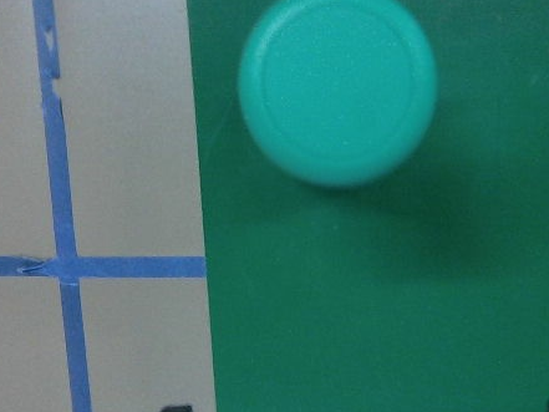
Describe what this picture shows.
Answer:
A round teal-green object with a raised rim sits over a darker green surface, beside a pale surface marked with crossing strips of blue tape.
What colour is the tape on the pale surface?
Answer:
Blue
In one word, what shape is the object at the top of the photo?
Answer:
Round
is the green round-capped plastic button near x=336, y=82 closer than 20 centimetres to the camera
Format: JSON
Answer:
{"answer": true}
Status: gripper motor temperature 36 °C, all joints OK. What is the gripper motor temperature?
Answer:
36 °C
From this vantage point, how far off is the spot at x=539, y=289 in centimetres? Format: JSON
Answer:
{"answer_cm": 17.3}
